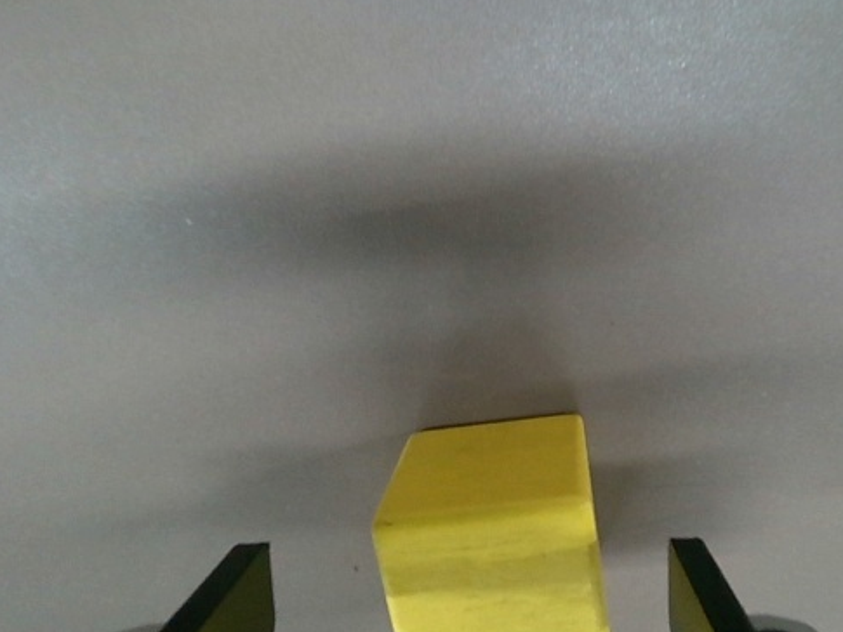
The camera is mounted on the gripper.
The yellow cube @ column 485, row 521 lies roughly 1.7 cm from the fingertips.
